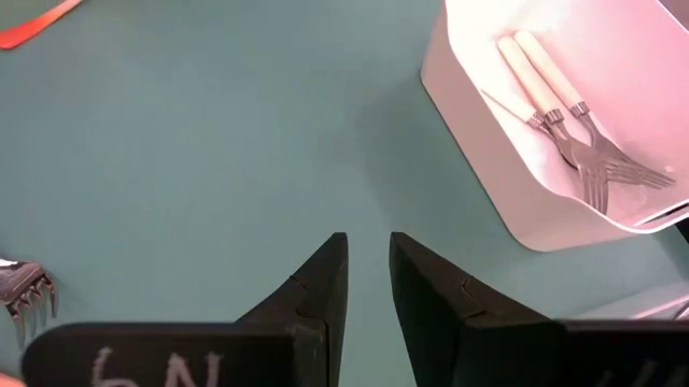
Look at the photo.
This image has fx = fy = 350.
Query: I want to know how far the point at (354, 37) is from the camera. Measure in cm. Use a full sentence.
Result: Relative to the camera, the point at (354, 37) sits at a depth of 30.2 cm.
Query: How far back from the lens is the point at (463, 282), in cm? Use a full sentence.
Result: Relative to the camera, the point at (463, 282) sits at a depth of 7.3 cm.
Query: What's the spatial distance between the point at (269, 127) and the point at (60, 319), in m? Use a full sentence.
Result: distance from the point at (269, 127) to the point at (60, 319) is roughly 0.174 m
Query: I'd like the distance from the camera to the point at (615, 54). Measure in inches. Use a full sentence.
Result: From the viewpoint of this photo, the point at (615, 54) is 10.2 in away.
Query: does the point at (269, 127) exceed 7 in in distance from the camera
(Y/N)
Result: Y
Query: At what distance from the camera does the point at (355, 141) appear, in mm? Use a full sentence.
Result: The camera sees the point at (355, 141) at a depth of 262 mm.
